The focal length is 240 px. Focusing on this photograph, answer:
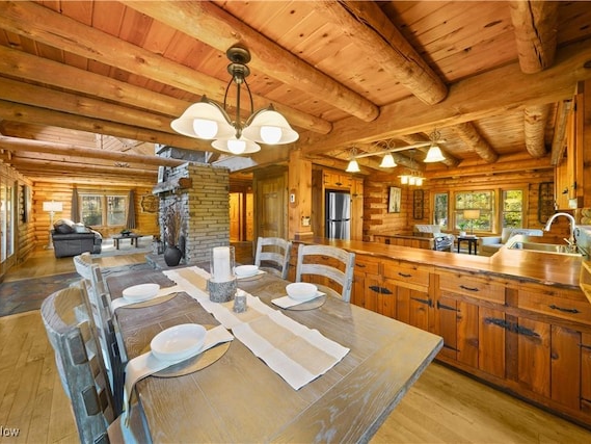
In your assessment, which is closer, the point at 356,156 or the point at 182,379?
the point at 182,379

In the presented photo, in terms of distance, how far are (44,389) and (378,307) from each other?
9.39ft

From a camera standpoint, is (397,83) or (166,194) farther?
(166,194)

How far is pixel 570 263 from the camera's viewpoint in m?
2.05

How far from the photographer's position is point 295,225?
3.69 meters

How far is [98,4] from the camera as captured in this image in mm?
1345

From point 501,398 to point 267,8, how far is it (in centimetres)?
296

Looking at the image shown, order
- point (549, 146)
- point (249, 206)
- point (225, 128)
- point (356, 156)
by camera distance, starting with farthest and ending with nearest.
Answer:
point (249, 206)
point (549, 146)
point (356, 156)
point (225, 128)

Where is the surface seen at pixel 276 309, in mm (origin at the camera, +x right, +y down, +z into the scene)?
(-107, 491, 1362)

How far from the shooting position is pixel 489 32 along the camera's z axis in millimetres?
1560

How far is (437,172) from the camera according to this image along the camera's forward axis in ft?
20.5

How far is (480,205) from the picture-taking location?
22.4 feet

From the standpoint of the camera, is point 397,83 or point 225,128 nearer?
point 225,128

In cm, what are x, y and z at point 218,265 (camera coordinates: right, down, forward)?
(-46, 26, 144)

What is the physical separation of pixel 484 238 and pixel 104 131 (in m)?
7.58

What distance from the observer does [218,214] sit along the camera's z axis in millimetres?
5319

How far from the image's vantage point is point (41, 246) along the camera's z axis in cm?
834

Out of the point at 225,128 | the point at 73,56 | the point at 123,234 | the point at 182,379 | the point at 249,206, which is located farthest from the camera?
the point at 249,206

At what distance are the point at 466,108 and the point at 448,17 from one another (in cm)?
92

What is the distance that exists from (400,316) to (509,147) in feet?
15.2

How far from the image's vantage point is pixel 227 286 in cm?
145

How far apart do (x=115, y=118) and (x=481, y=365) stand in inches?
165

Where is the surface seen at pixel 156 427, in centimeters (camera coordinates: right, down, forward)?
(-36, 54, 63)
